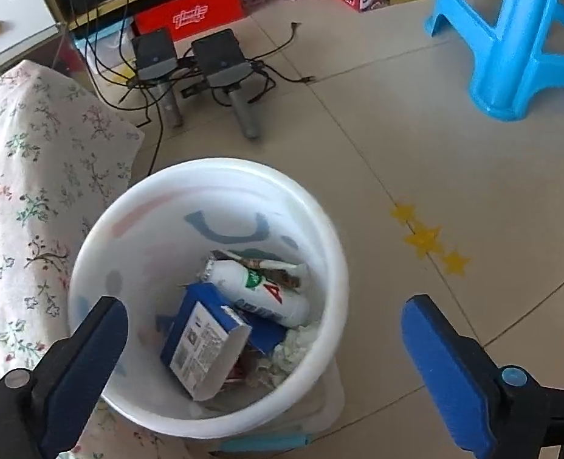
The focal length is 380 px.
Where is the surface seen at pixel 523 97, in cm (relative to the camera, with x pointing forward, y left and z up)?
(59.9, -48.5, 25.0)

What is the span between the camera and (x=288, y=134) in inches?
26.64

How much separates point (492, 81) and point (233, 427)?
0.738 m

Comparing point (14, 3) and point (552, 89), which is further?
point (552, 89)

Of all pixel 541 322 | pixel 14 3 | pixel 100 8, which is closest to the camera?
pixel 541 322

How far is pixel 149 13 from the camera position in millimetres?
769

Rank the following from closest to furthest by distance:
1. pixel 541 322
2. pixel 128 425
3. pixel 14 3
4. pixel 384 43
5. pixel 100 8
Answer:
pixel 128 425 < pixel 541 322 < pixel 14 3 < pixel 100 8 < pixel 384 43

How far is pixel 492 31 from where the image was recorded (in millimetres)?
563

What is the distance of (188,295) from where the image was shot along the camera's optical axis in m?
0.293

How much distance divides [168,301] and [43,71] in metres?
0.328

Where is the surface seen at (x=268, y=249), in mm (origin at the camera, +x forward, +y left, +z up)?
(344, 12, -19)

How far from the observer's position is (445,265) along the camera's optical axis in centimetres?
52.8

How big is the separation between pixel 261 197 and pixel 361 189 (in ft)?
1.187

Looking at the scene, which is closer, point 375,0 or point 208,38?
point 208,38

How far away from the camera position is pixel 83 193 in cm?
34.2

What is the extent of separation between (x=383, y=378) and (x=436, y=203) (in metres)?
0.293

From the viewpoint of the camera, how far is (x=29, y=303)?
0.695ft

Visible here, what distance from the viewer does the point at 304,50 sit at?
797 mm

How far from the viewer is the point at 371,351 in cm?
48.4

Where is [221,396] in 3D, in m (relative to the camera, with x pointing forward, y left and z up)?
(0.313, 0.053, -0.152)

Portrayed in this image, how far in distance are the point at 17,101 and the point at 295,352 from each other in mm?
398

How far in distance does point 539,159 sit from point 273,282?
1.964ft

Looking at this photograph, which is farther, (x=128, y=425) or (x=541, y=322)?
(x=541, y=322)
